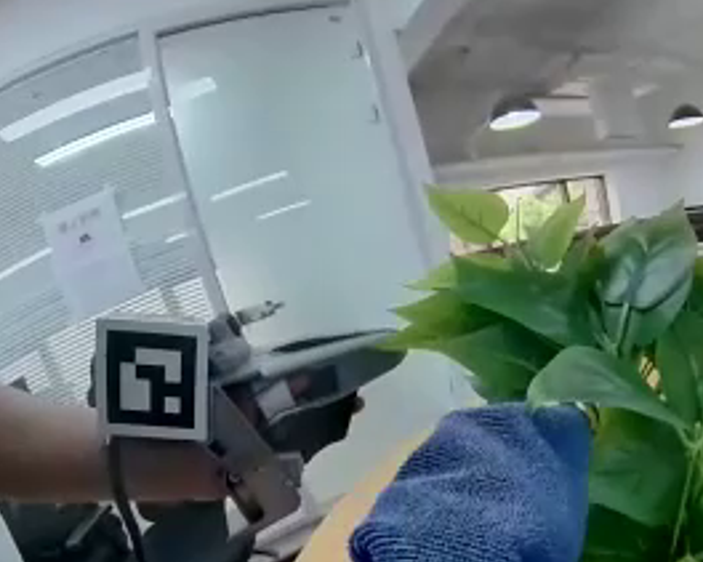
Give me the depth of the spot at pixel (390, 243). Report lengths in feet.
6.7 feet
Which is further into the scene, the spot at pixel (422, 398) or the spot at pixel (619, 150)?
the spot at pixel (619, 150)
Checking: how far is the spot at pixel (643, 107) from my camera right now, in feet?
15.5 feet
